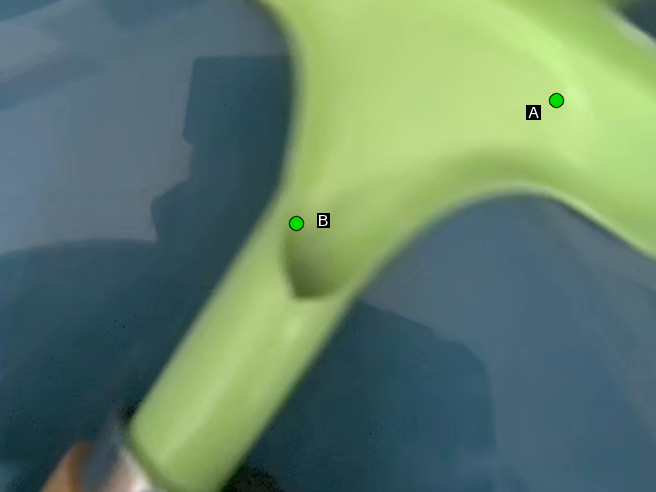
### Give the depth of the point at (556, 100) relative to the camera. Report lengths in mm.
around 81 millimetres

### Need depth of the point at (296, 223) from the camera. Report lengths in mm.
around 84 millimetres

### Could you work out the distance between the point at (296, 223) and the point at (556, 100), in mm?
around 29 millimetres

